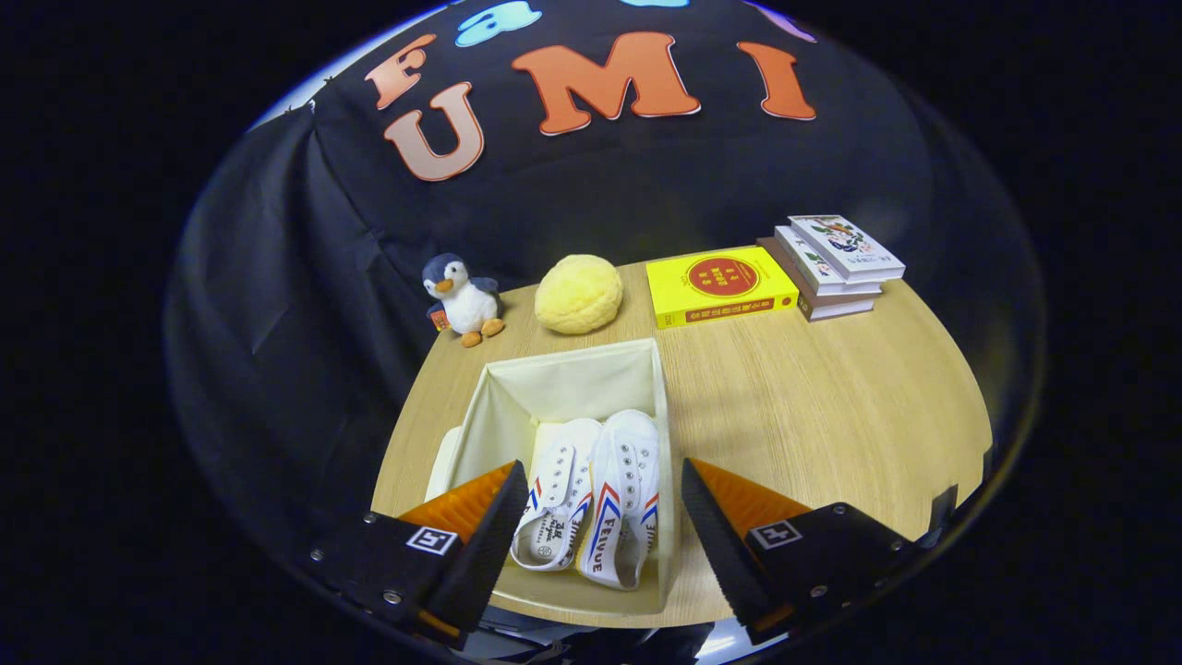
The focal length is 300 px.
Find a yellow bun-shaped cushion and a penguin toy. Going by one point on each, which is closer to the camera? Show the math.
Yellow bun-shaped cushion: at (579, 293), depth ≈ 50.5 cm
Penguin toy: at (462, 299), depth ≈ 60.2 cm
Depths: 50.5 < 60.2
Closer to the camera: yellow bun-shaped cushion
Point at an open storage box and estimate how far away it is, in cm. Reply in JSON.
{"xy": [554, 379], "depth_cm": 34.1}
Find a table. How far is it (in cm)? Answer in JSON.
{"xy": [813, 406], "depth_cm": 33.7}
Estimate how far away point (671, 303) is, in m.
0.513
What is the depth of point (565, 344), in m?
0.567
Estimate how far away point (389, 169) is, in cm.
58.5
